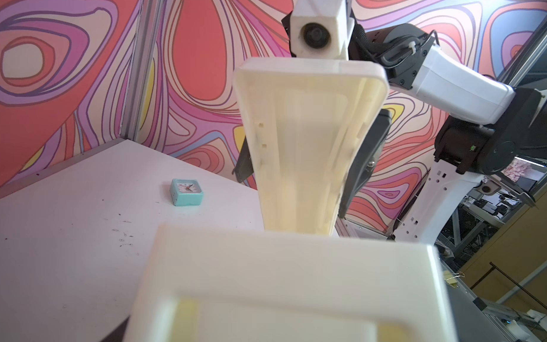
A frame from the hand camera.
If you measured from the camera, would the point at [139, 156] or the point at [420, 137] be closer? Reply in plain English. The point at [139, 156] is nearer.
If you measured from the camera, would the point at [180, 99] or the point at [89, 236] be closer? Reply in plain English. The point at [89, 236] is nearer.
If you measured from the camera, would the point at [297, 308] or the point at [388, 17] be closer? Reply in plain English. The point at [297, 308] is nearer.
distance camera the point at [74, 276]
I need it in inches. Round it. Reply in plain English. The depth is 10 inches.
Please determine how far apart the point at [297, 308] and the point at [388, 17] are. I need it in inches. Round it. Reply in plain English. Looks like 28 inches.
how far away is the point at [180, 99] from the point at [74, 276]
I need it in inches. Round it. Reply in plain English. Somewhere around 19 inches.
